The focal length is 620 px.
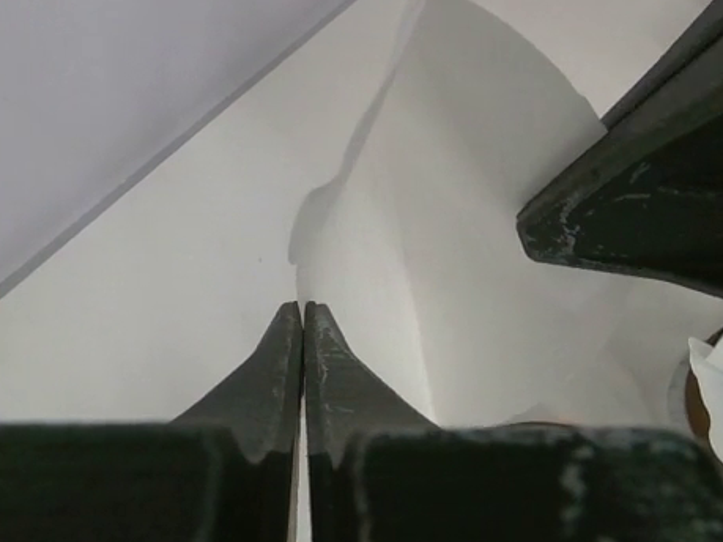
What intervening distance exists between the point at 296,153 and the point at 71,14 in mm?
238

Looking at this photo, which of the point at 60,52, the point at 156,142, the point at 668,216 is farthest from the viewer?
the point at 156,142

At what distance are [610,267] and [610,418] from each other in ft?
1.159

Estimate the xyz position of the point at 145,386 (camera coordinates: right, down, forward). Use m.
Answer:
(-0.209, 0.112, 0.585)

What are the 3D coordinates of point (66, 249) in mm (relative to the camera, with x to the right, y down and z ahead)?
(-337, -24, 678)

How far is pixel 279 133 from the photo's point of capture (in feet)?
2.046

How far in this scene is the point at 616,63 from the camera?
0.527 m

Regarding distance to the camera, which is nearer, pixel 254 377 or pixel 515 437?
pixel 515 437

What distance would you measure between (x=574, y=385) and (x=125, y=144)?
19.70 inches

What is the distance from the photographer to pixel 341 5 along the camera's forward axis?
0.647 metres

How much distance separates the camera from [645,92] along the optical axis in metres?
0.107

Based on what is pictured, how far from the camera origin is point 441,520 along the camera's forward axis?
3.2 cm

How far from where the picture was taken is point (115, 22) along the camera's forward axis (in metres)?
0.532

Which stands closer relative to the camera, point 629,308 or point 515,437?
point 515,437

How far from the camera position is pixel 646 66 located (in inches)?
20.38

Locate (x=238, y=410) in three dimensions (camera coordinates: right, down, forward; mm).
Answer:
(-17, 19, 84)

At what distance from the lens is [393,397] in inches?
3.55

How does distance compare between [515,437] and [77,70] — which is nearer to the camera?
[515,437]

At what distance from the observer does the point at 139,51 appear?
0.568 m

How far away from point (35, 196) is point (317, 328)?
0.622 metres

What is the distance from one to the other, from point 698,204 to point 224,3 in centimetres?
56.2

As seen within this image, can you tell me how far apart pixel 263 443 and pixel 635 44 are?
0.557 meters

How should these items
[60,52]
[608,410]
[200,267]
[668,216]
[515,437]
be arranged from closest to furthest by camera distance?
[515,437] → [668,216] → [608,410] → [60,52] → [200,267]
